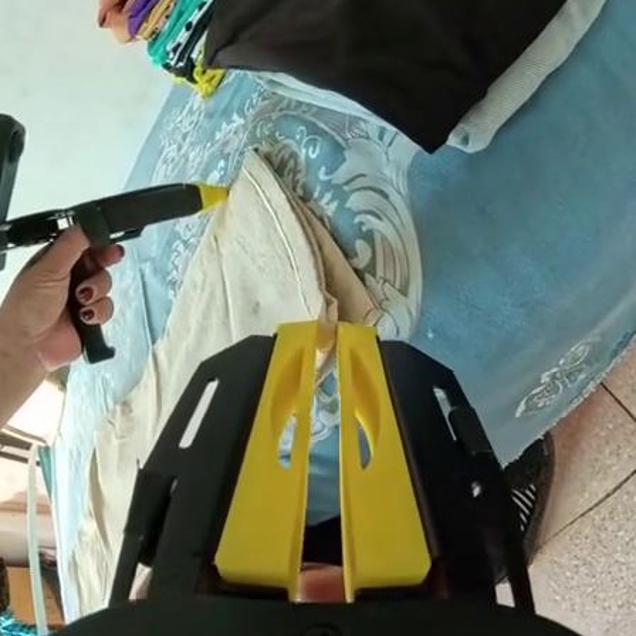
Along the viewing direction, how far away is the surface at (486, 156)? Answer: Approx. 19.4 centimetres.
Would the surface at (60, 457) be more than 160 centimetres from the camera in this shot? Answer: Nope.
Say the depth of the surface at (499, 244). Answer: Approx. 20.3 centimetres.
Tell me how far into the scene the surface at (192, 470) sits, measured from the camera. Answer: Approx. 7.3 centimetres.
Work out how far the surface at (540, 131) is from the camera's viewpoint. Answer: Approx. 17.8 centimetres.
